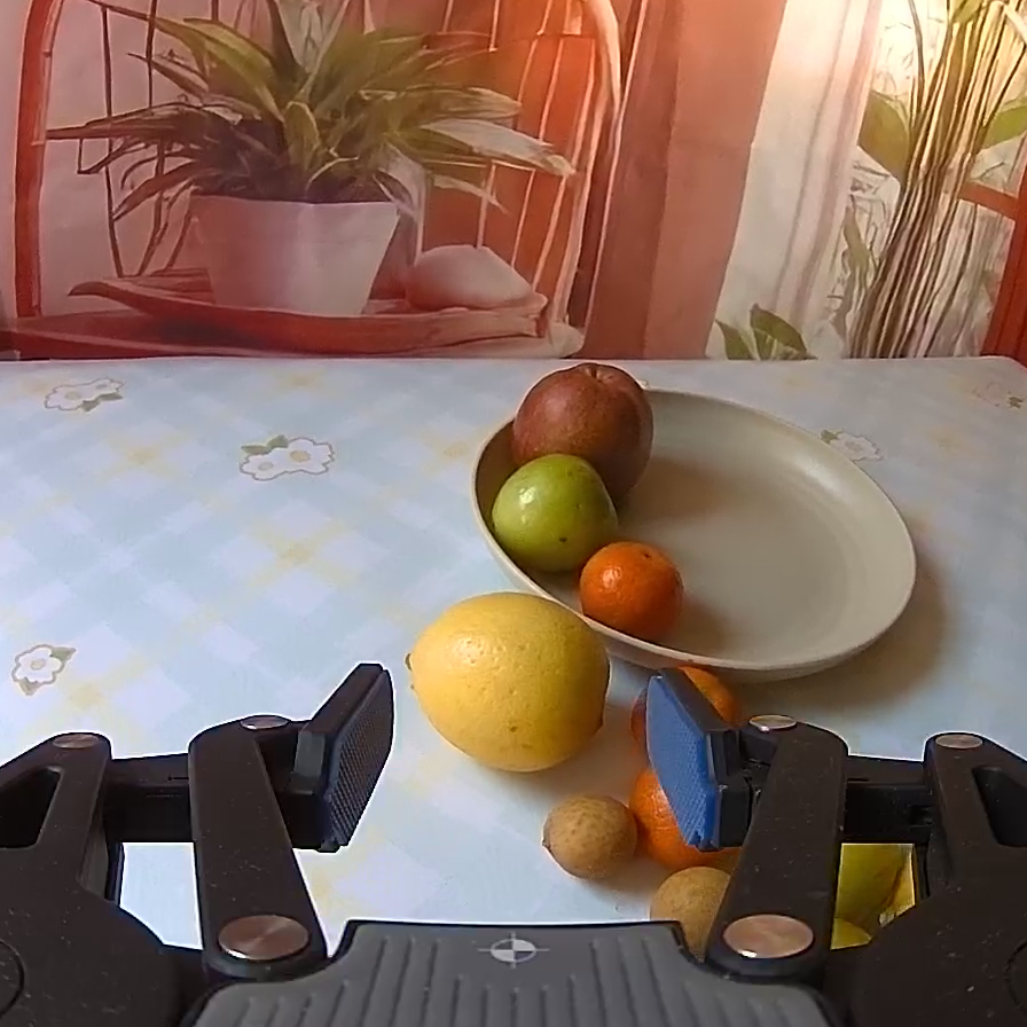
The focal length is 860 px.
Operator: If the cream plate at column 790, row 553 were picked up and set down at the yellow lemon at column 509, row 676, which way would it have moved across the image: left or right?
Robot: left
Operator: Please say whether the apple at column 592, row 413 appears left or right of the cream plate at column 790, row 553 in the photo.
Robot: left
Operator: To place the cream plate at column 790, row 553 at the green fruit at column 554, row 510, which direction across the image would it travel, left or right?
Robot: left
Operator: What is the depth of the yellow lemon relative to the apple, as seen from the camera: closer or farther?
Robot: closer
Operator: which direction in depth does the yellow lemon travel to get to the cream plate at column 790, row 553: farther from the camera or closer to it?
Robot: farther
